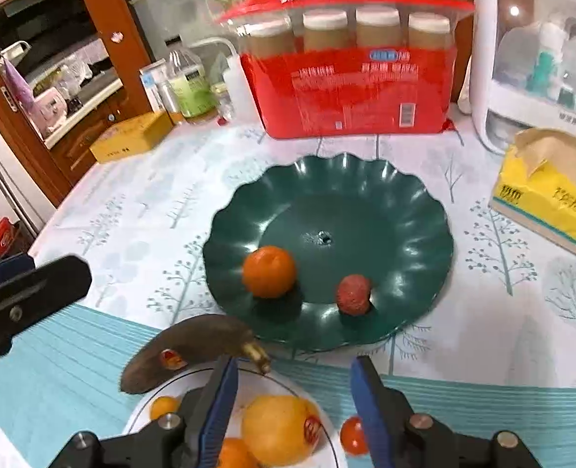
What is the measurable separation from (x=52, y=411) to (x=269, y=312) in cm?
29.3

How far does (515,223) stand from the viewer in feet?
0.90

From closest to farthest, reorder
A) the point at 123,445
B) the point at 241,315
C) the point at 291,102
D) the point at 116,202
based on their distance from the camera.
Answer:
the point at 123,445, the point at 241,315, the point at 291,102, the point at 116,202

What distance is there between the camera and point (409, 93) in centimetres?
36.0

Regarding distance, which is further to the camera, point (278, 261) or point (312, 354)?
point (278, 261)

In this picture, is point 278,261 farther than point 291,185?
No

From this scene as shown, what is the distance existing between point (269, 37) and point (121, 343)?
393 millimetres

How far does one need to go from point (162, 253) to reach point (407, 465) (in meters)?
0.35

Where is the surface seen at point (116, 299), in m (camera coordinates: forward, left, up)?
(0.314, 0.206, -0.071)

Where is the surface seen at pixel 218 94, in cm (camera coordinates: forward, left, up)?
(53.7, 13.3, 27.5)

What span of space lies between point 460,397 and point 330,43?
0.40 metres

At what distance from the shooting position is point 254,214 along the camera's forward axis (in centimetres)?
33.8

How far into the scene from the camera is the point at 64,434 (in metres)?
0.21

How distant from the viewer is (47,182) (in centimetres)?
101.2

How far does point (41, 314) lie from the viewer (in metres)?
0.08

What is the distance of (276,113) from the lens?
416 mm

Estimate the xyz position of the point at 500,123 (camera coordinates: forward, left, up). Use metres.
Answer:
(0.327, -0.289, 0.168)

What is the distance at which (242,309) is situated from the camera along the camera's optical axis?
0.25m

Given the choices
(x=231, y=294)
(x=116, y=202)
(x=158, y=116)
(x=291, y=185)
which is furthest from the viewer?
(x=158, y=116)

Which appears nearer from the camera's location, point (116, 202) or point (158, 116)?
point (116, 202)

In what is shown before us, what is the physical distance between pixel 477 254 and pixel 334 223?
6.01 inches

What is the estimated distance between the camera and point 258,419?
0.16 meters

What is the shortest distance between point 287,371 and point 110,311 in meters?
0.23
